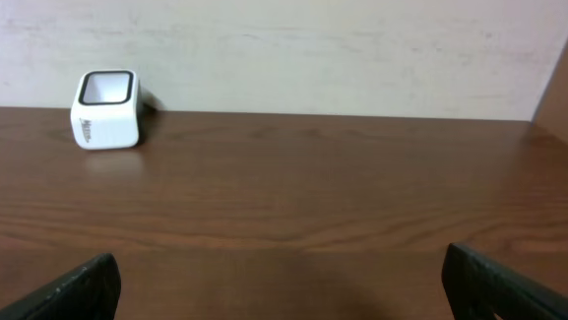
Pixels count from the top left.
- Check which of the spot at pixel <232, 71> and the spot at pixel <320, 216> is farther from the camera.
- the spot at pixel <232, 71>
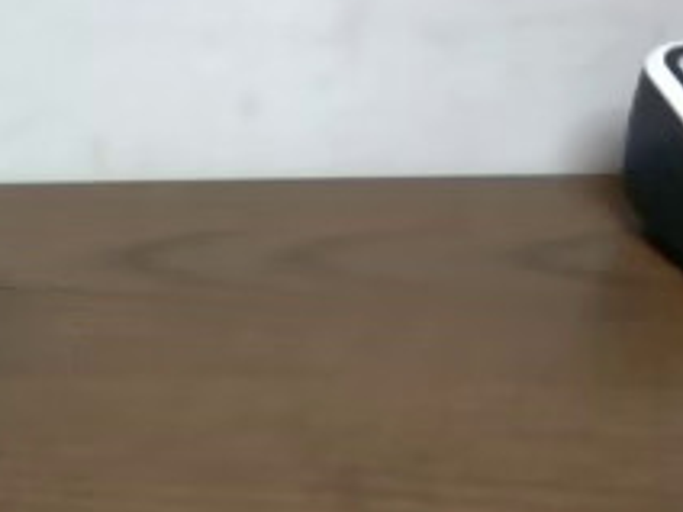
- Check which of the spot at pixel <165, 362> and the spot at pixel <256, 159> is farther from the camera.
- the spot at pixel <256, 159>
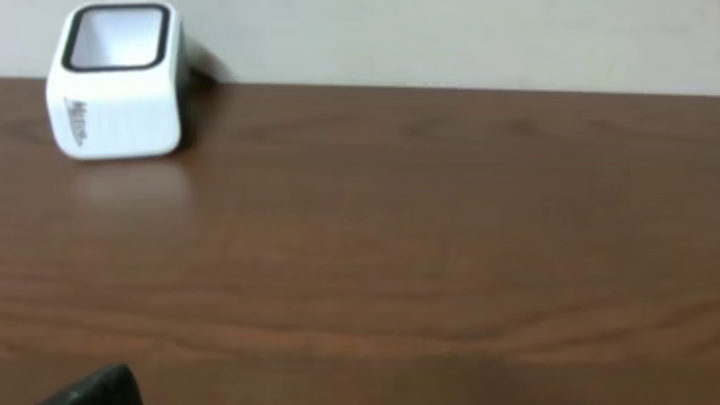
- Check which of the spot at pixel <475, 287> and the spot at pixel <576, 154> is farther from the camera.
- the spot at pixel <576, 154>
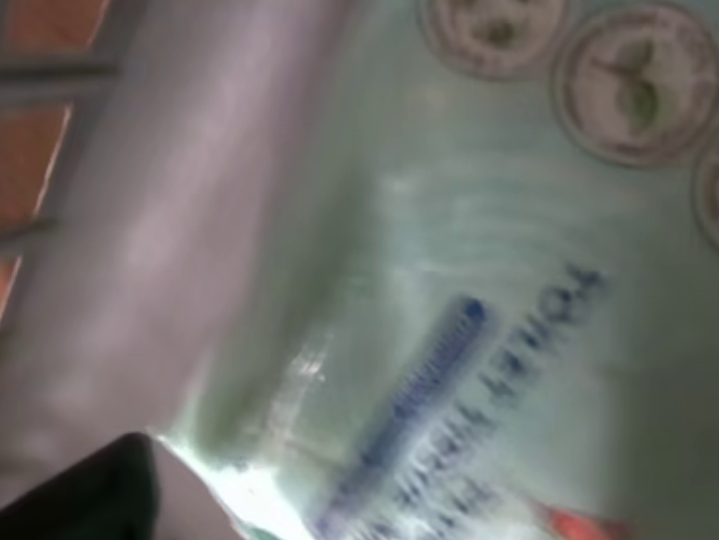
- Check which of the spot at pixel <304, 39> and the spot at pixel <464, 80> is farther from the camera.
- the spot at pixel <304, 39>
